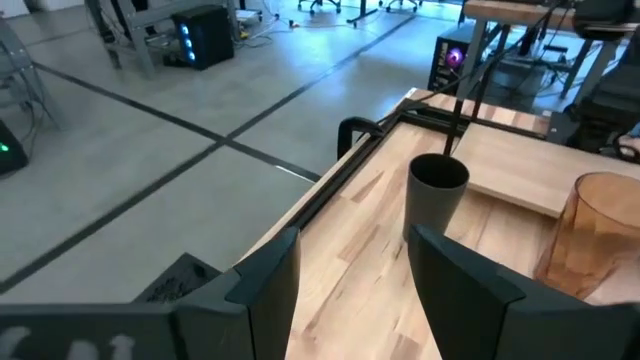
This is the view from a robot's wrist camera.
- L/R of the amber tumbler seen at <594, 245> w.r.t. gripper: Right
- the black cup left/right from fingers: Right 0.154 m
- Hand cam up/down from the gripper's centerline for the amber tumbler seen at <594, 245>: Down
